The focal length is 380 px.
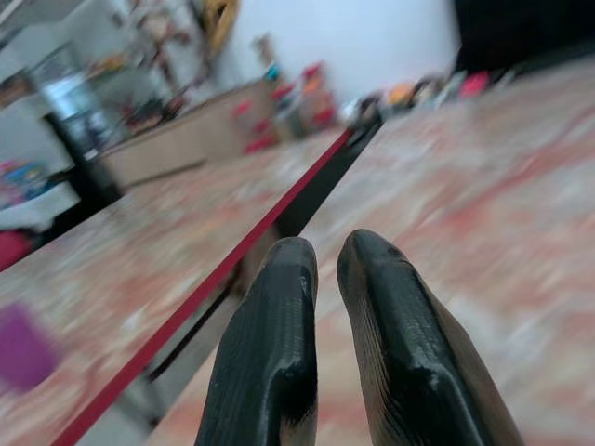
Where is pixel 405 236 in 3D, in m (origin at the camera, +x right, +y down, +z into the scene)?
(0.109, 0.013, 0.389)

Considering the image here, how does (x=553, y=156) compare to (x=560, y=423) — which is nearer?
(x=560, y=423)

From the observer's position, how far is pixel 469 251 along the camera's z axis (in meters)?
0.33

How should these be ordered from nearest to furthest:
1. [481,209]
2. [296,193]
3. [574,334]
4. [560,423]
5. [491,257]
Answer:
1. [560,423]
2. [574,334]
3. [491,257]
4. [481,209]
5. [296,193]

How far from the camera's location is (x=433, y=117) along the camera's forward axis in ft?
2.80

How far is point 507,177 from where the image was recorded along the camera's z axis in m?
0.43

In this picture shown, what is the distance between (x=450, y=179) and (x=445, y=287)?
8.98 inches

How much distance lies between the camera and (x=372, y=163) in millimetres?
671

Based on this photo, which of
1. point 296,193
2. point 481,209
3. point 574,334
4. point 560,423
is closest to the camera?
point 560,423

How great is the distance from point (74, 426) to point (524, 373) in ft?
1.13

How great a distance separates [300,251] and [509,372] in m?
0.19

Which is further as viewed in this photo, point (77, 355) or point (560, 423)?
point (77, 355)

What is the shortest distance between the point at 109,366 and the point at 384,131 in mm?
736

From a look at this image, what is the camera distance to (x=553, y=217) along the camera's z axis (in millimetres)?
332

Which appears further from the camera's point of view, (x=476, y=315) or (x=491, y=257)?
(x=491, y=257)

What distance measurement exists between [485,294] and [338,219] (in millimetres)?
237

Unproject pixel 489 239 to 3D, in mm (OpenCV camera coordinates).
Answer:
(168, 14, 335)

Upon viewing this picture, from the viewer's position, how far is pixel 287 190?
70.1 centimetres

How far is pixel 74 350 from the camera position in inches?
16.47

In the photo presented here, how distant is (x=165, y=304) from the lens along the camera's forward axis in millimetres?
451

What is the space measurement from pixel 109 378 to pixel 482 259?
35.3 cm

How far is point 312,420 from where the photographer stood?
0.07 meters

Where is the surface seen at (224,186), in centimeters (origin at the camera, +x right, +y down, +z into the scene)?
(-17.8, -8.9, 89.5)
